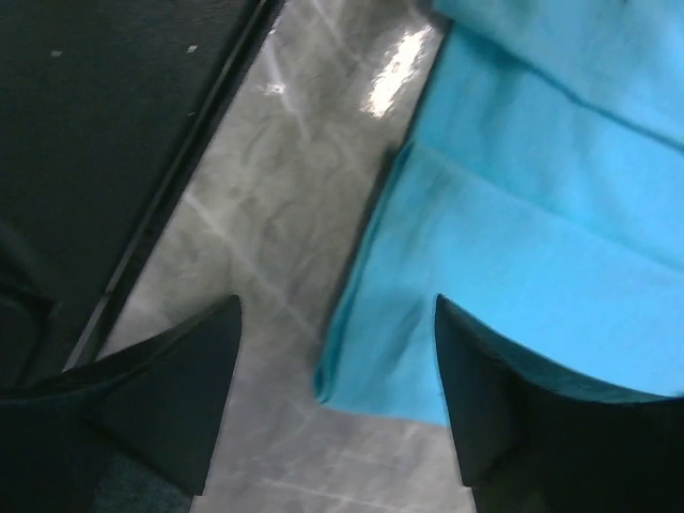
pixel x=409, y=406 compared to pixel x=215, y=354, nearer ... Pixel x=215, y=354
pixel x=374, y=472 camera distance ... 0.189 m
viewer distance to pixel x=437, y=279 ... 0.164 m
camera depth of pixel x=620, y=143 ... 0.166 m
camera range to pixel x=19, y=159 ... 0.122 m
